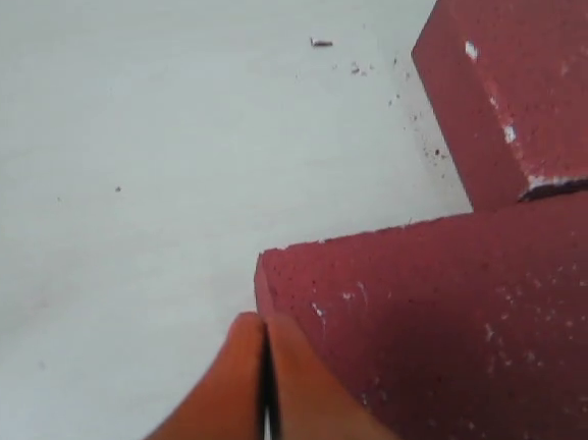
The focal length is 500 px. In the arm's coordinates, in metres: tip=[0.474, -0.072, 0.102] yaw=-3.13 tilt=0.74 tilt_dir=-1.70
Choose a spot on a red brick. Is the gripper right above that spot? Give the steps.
Red brick: at (448, 322)
Where the gripper would land: (227, 383)
Offset right in the picture ~ 0.085 m
Offset up in the picture ~ 0.022 m
Picture right, in the arm's axes = (cos(yaw), sin(yaw)) = (cos(-3.13), sin(-3.13)) = (-1.000, -0.012)
Picture up, in the arm's axes = (-sin(yaw), cos(yaw)) = (0.012, -1.000)
Move = offset right * picture right + offset up * picture up = 0.085 * (-1.000, -0.012) + 0.022 * (0.012, -1.000) = (-0.085, -0.023) m
New position = tip + move = (0.474, -0.072) + (-0.085, -0.023) = (0.389, -0.095) m
Length of the move = sqrt((-0.085)**2 + (-0.023)**2) = 0.088 m
Lined up (within 0.02 m)? 0.088 >= 0.02, so no
